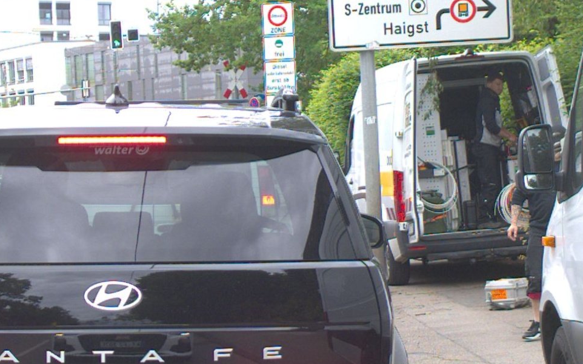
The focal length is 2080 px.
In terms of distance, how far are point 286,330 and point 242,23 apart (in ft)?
184

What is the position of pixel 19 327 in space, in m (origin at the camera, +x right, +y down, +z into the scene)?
(-0.80, 0.43, 6.07)

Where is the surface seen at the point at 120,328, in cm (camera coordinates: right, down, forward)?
(-49, 42, 596)

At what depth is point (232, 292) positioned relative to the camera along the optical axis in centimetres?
609

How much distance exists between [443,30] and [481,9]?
471 mm

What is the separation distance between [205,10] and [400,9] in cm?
4148

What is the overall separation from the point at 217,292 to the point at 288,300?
0.21 metres

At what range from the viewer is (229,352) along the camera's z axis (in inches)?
235

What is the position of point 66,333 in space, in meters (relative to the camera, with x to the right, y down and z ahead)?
(-0.61, 0.41, 5.63)

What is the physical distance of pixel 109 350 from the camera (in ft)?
19.6

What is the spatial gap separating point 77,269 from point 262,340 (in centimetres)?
79

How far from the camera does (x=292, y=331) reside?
6.07 meters

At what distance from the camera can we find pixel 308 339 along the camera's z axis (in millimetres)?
6017

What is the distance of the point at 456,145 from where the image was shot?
23.4 metres

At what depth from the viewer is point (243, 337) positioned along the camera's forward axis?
19.8 feet

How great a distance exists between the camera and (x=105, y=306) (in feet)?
19.4

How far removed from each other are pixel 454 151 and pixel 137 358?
1751 centimetres

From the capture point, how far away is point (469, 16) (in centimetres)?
2291
